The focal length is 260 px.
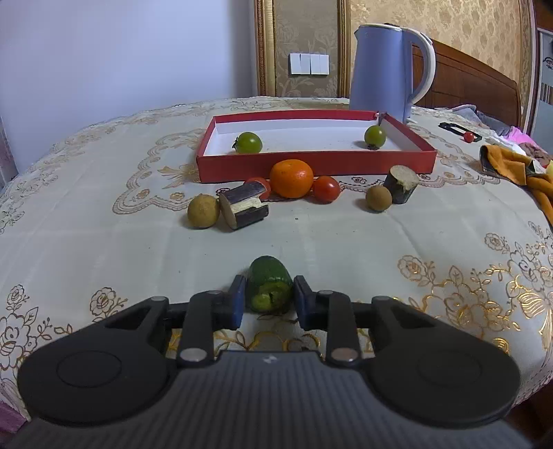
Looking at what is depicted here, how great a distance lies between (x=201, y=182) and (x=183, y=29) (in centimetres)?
88.2

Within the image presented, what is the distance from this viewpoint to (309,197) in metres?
0.26

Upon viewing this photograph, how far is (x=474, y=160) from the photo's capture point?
1.194 feet

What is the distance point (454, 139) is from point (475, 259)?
423mm

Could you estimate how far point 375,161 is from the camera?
0.29 m

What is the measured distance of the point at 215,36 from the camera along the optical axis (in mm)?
821

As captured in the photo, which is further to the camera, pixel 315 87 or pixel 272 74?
pixel 315 87

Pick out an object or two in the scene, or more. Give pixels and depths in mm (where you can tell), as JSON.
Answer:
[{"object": "cloth-covered table", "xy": [104, 214], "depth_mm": 247}, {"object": "red tray", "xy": [314, 164]}]

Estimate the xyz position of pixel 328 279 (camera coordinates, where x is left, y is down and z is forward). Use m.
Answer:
(-0.041, 0.043, 0.175)

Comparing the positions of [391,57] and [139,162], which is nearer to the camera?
[139,162]

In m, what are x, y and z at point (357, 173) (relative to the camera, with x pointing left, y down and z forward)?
(-0.107, -0.054, 0.301)

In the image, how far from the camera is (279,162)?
0.26 meters

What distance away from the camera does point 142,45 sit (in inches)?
29.42

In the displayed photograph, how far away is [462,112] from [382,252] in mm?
1463

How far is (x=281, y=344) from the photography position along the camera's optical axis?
0.14m

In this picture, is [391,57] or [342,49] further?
[342,49]

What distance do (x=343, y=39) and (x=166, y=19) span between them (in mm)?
726

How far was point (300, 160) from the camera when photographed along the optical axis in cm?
26.4
